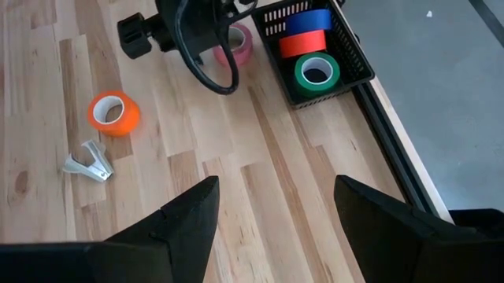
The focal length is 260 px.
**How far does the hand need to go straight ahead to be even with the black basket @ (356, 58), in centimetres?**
25.1 cm

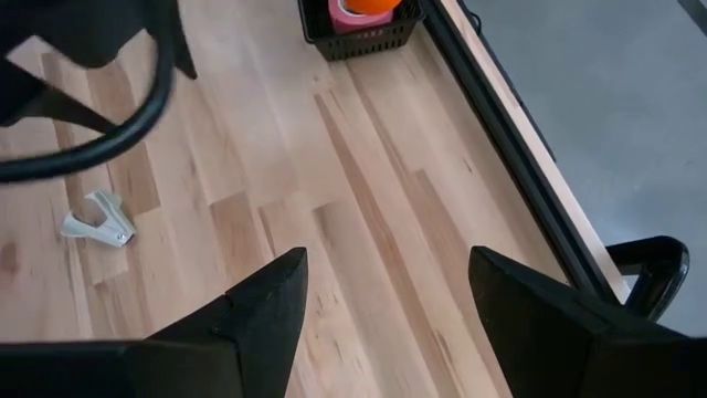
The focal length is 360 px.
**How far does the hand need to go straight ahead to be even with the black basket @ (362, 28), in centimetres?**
27.0 cm

